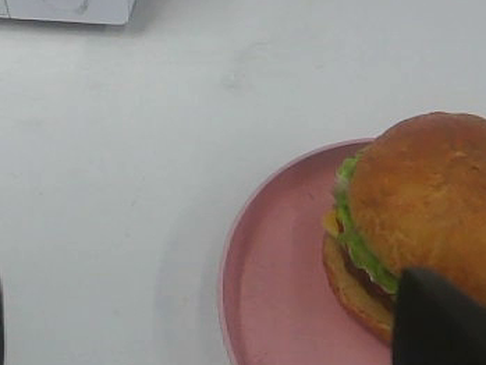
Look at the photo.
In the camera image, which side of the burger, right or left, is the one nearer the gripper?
left

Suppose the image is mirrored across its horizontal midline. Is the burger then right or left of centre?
right

